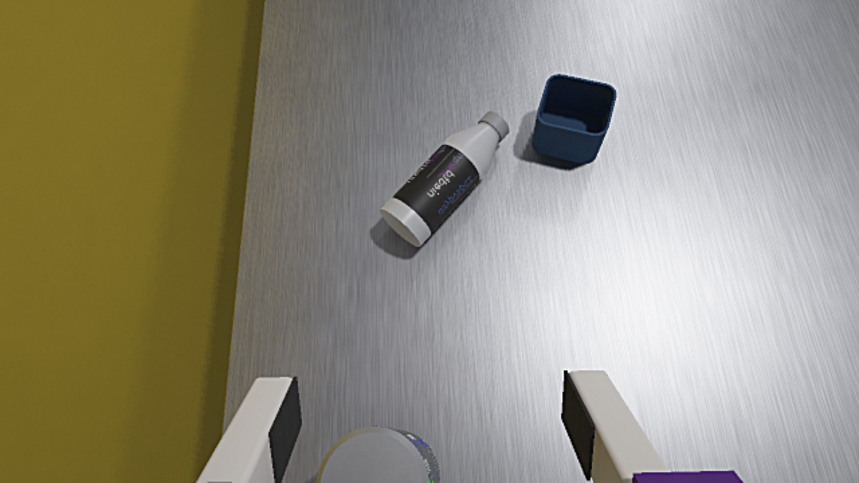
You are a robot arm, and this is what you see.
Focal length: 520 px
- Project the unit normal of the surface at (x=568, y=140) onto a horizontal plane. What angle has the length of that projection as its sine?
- around 90 degrees
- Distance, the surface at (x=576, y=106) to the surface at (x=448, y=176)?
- around 17 centimetres
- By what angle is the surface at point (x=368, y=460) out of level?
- around 0 degrees
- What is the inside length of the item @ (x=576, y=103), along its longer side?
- around 6 centimetres
